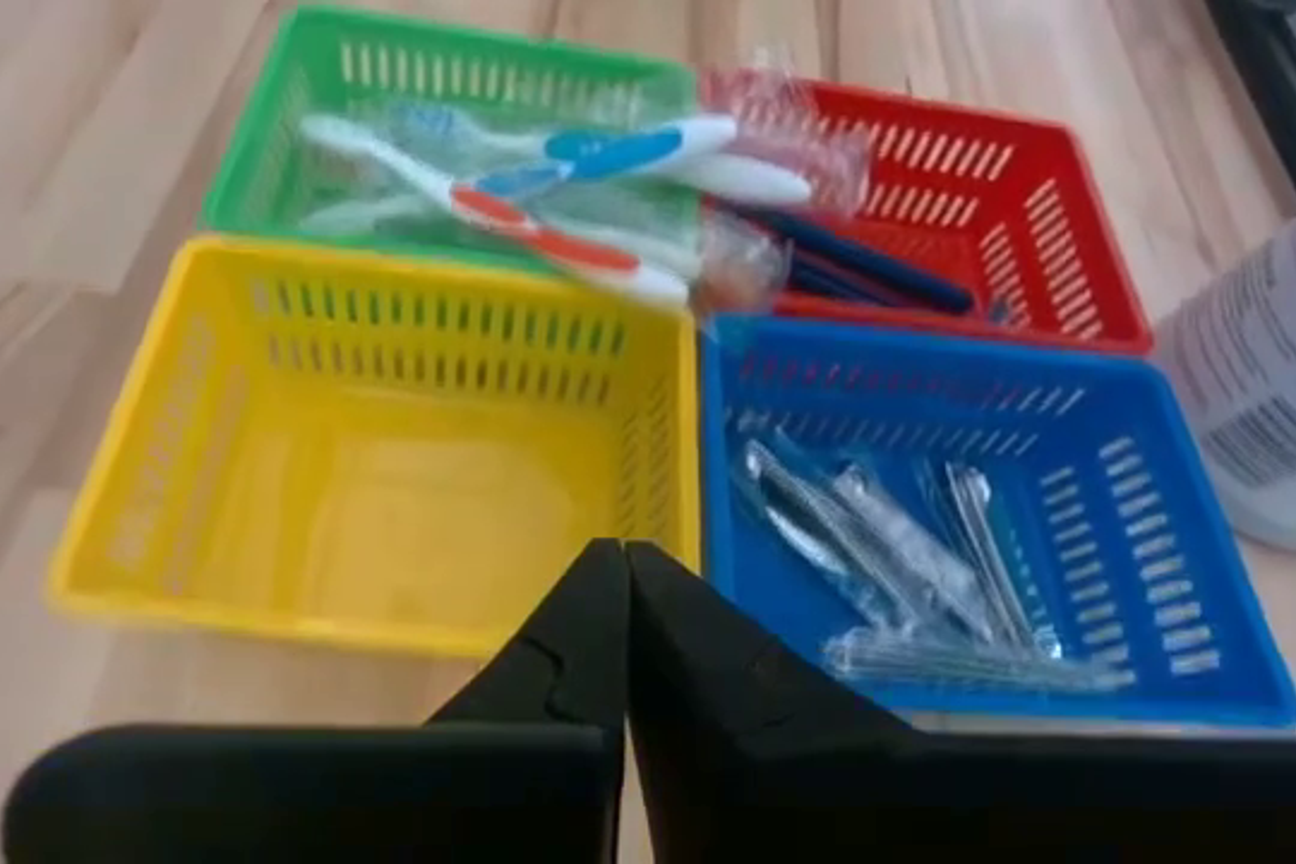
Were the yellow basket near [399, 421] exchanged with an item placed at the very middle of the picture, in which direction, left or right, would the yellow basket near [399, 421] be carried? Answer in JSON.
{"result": "right"}
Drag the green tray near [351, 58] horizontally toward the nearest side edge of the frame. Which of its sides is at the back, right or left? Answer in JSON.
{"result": "right"}
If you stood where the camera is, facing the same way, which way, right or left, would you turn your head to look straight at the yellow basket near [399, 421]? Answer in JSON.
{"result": "left"}
